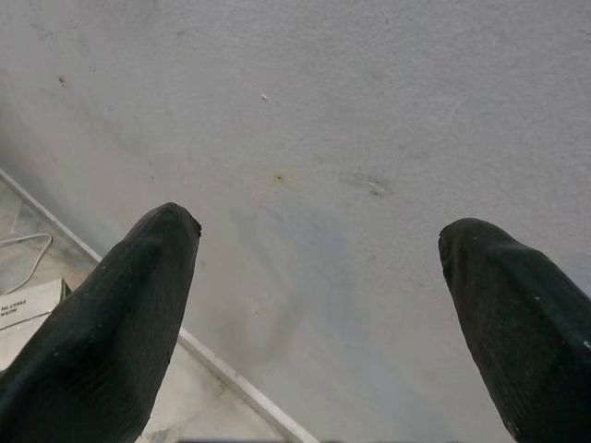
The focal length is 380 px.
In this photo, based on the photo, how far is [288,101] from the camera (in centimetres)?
23.5

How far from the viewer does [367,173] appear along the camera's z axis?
8.99 inches

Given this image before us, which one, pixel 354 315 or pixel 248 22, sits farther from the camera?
pixel 354 315

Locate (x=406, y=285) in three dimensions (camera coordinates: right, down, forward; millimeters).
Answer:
(78, 46, 263)

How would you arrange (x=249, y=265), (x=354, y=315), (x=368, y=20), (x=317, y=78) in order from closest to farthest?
(x=368, y=20), (x=317, y=78), (x=354, y=315), (x=249, y=265)

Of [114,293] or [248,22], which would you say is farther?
[248,22]

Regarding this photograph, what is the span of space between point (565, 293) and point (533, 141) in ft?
0.394

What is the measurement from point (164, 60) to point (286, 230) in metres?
0.167

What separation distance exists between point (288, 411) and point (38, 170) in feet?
2.576

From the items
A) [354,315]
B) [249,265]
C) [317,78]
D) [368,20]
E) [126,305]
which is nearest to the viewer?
[126,305]

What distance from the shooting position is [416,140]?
0.194 m

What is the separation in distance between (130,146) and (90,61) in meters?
0.096

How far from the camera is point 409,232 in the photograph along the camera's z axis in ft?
0.768

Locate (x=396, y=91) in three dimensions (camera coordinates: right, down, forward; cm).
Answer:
(5.0, -6.4, 18.6)

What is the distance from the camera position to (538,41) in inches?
5.52

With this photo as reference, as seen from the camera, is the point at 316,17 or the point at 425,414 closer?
the point at 316,17

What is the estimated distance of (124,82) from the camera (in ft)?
1.177

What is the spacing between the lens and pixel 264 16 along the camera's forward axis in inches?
8.24

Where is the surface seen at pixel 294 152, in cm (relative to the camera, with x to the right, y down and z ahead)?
(-0.1, -4.6, 25.9)

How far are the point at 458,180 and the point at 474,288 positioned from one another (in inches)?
4.82

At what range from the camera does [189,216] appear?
0.320ft

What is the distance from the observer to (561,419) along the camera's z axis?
0.061 metres

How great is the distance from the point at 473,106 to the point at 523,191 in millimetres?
47
